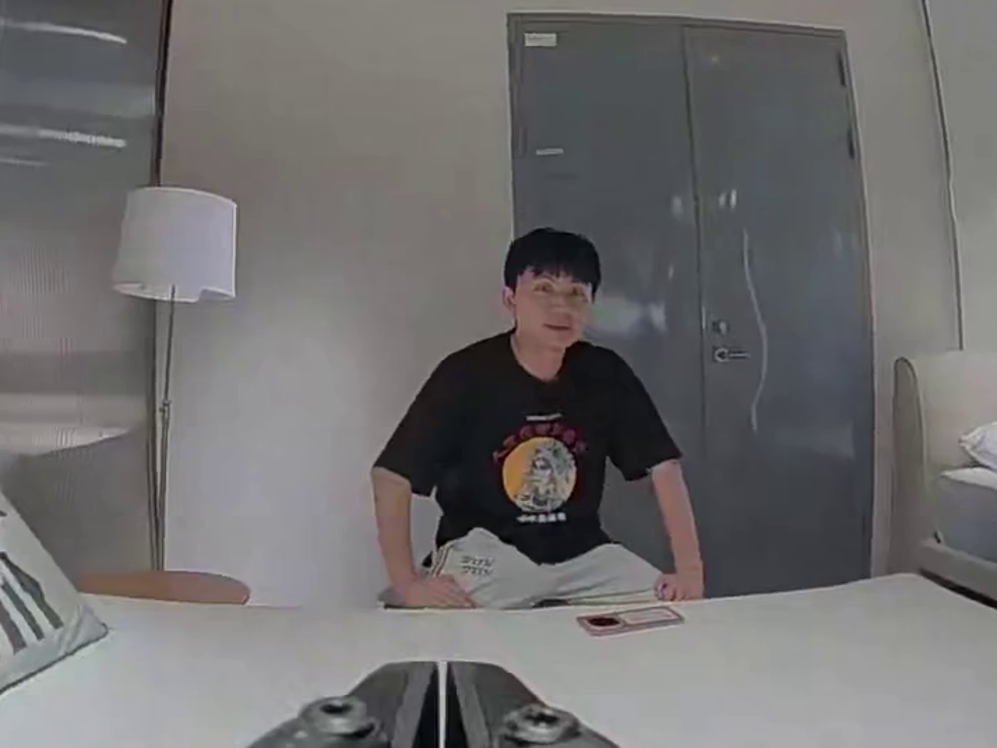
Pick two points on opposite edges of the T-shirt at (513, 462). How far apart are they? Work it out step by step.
Actual size ~ 55.8 cm
Endpoints: (442, 545), (608, 351)
Size in pixels = sqrt((608 - 442)**2 + (545 - 351)**2) = 255 px
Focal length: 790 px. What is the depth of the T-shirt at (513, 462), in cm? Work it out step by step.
Distance = focal length * actual size / size in pixels = 790 * 55.8 / 255 = 172.9 cm
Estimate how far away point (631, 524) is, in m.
2.86
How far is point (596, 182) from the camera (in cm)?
294.4
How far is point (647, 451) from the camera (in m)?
1.69
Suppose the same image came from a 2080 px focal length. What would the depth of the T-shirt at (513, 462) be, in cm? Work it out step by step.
Distance = focal length * actual size / size in pixels = 2080 * 55.8 / 255 = 455.2 cm
